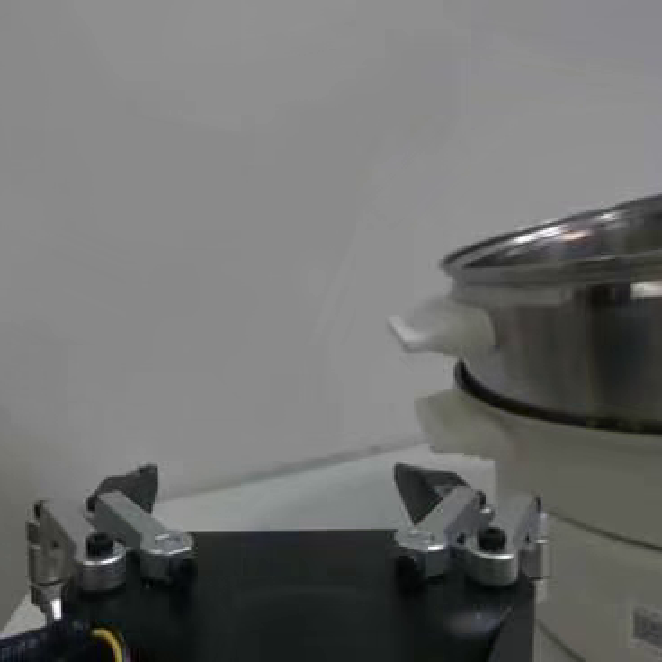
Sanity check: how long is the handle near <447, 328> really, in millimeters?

55 millimeters

